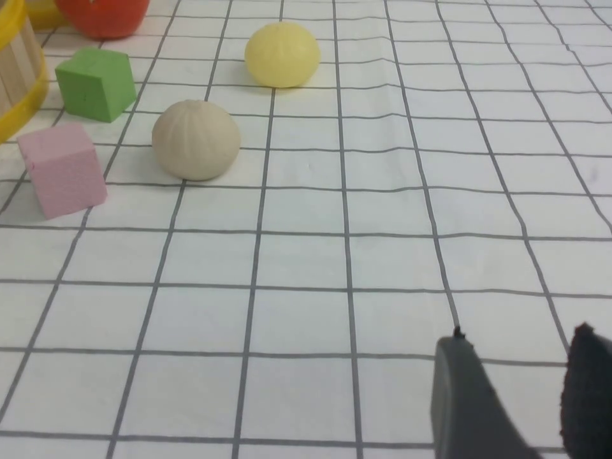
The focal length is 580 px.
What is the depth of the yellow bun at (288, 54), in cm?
41.8
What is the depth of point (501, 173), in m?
0.36
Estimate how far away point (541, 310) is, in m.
0.28
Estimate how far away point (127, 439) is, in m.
0.23
